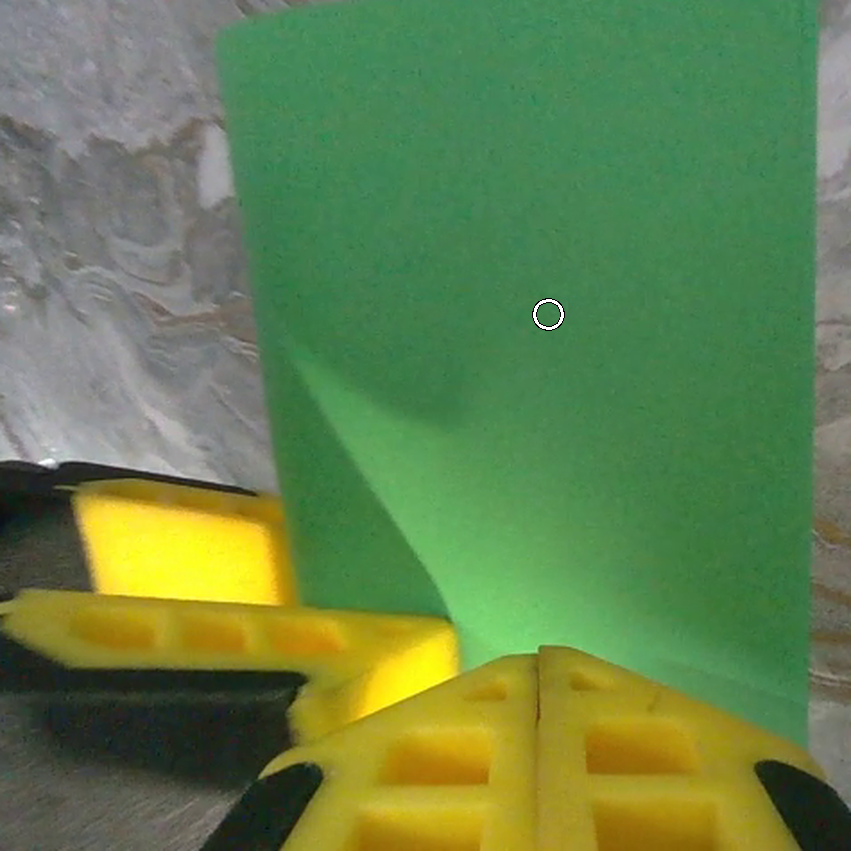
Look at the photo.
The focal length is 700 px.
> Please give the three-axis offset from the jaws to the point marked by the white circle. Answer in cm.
0.2 to the right, 4.2 up, 3.1 forward
